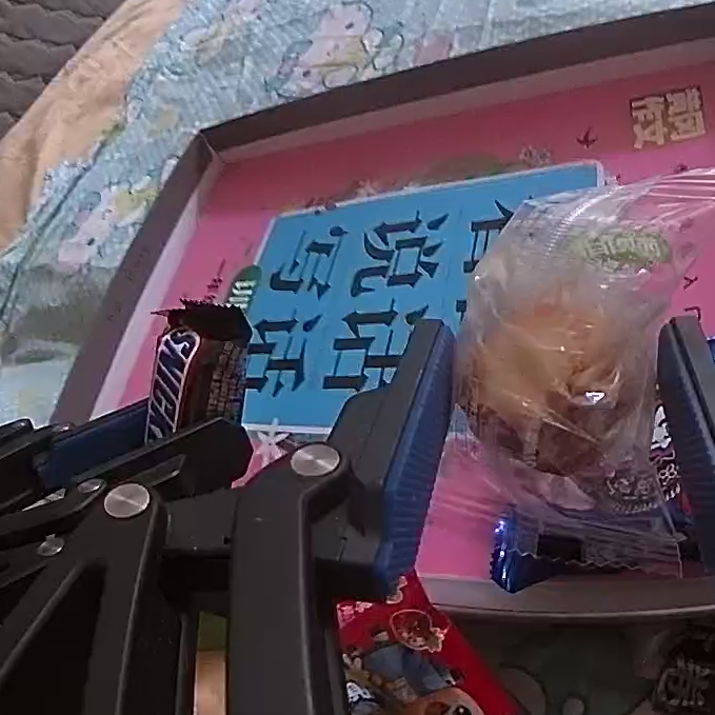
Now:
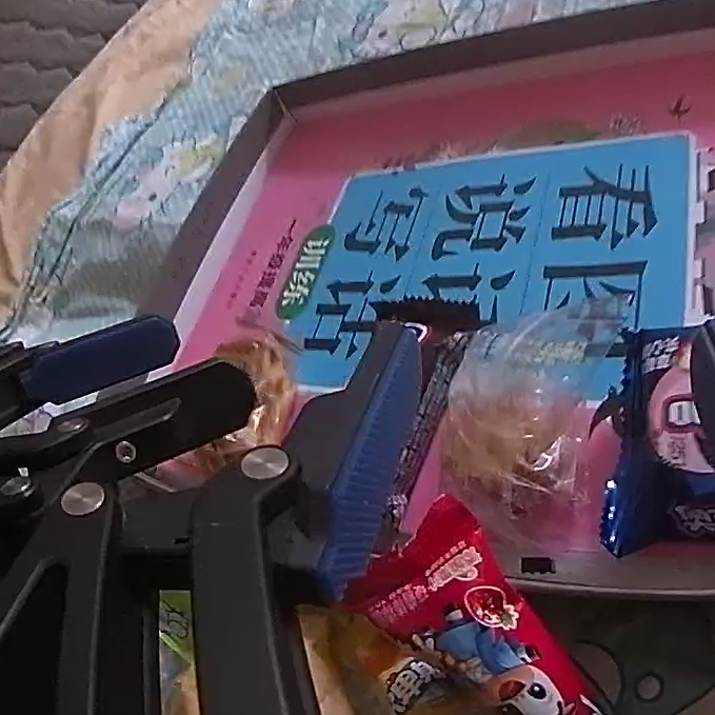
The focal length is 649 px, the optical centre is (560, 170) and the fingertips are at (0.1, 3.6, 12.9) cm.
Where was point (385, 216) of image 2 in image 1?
[308, 255]
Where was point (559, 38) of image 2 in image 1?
[474, 72]
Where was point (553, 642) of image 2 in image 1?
[479, 665]
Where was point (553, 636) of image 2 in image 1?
[480, 660]
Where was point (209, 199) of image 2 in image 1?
[142, 244]
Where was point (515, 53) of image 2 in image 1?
[431, 88]
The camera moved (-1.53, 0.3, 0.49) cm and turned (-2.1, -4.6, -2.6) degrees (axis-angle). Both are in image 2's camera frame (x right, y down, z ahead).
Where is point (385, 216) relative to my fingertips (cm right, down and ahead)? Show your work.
In image 1: (308, 255)
Lens distortion: too large to triangulate
Depth by eye: about 27.9 cm
Right of the camera: about -7.7 cm
Down from the camera: about 2.0 cm
Offset = (right, down, depth) - fingertips = (-7.7, 2.0, 27.9) - (0.1, 3.6, 12.9) = (-7.8, -1.6, 15.0) cm
Between the fingers? no
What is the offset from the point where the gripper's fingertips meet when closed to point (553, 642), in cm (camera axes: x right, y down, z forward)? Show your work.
In image 1: (479, 665)
Lens distortion: too large to triangulate
Depth by eye: about 11.7 cm
Right of the camera: about -0.2 cm
Down from the camera: about 10.6 cm
Offset = (right, down, depth) - fingertips = (-0.2, 10.6, 11.7) - (0.1, 3.6, 12.9) = (-0.3, 7.0, -1.2) cm
Between the fingers? no
